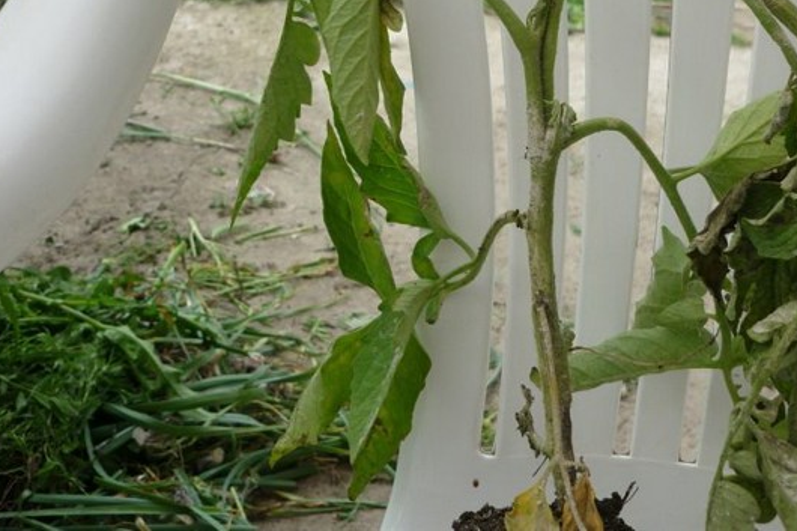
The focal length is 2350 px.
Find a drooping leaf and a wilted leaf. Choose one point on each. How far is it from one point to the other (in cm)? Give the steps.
Drooping leaf: pixel (387, 384), depth ≈ 108.7 cm
Wilted leaf: pixel (280, 103), depth ≈ 108.3 cm
Gap across the image ≈ 13.9 cm
Depth gap = 108.7 - 108.3 = 0.4 cm
Total distance = sqrt(gap across the image^2 + depth gap^2) = sqrt(13.9^2 + 0.4^2) = 13.9 cm
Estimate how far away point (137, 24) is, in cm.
95.4
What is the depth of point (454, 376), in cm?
123.8
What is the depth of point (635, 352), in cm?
115.6
